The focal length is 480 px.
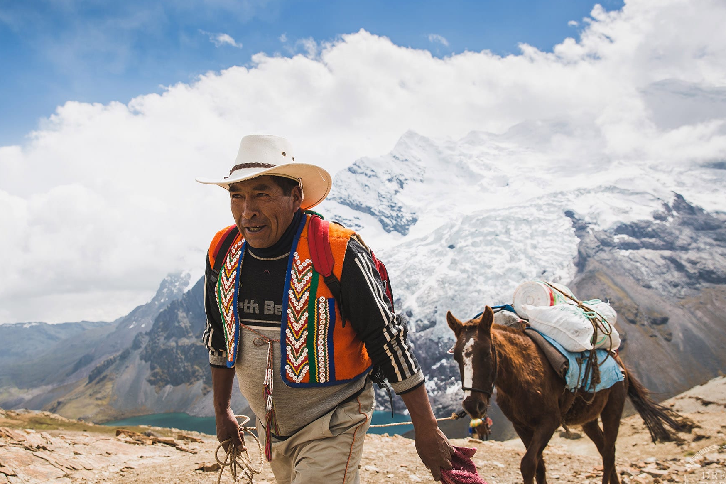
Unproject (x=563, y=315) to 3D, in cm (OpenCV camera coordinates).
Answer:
(258, 96, 621)

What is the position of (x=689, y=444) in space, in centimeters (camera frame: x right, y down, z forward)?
(717, 446, 1059)

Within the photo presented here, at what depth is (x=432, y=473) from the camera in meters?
2.30

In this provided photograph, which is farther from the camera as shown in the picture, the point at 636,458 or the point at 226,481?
the point at 636,458

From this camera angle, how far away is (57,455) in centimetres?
744

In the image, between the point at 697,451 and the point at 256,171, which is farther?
the point at 697,451

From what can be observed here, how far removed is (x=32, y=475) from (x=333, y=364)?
21.4ft

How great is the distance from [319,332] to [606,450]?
607 centimetres

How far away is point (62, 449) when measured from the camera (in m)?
7.82

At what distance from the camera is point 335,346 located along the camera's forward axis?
2.54 m

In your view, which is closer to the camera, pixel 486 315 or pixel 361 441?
pixel 361 441

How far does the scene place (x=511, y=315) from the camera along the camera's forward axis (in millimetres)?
6413

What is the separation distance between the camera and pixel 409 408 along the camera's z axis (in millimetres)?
2494

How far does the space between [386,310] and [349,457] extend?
81cm

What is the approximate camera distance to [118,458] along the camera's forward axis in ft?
26.6

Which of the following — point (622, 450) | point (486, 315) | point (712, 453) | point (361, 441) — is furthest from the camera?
point (622, 450)

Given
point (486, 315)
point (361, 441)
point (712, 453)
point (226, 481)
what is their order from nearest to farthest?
point (361, 441), point (486, 315), point (226, 481), point (712, 453)

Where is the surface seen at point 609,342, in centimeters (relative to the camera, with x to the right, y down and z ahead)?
(345, 143, 678)

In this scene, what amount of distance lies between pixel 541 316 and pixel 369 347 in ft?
14.6

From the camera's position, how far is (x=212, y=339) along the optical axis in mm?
3263

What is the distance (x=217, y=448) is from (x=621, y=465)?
9.14 m

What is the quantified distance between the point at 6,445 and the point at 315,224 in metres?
7.91

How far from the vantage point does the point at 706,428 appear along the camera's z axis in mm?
11333
